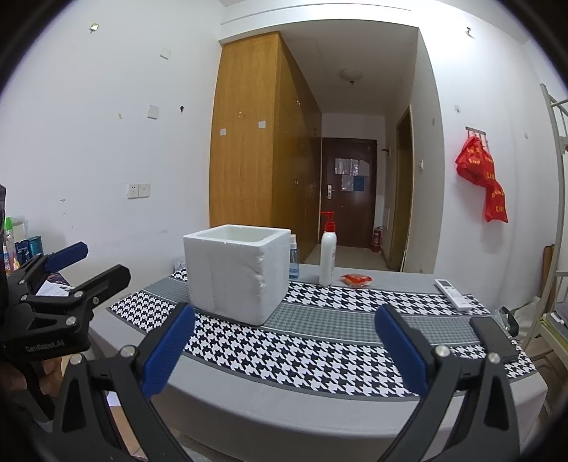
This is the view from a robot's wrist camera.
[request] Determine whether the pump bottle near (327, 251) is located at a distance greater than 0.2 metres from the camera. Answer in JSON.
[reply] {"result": true}
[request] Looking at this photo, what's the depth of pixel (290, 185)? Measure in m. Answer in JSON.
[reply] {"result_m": 2.093}
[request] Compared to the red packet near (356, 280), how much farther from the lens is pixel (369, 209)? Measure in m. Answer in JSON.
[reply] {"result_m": 3.192}
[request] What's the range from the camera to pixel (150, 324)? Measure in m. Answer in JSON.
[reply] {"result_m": 0.355}
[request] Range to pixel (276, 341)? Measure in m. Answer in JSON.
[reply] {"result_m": 0.351}
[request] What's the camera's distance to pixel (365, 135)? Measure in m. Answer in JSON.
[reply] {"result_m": 3.482}
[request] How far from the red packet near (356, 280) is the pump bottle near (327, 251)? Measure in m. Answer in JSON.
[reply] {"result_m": 0.117}
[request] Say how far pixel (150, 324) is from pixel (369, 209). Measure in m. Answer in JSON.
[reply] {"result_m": 3.937}
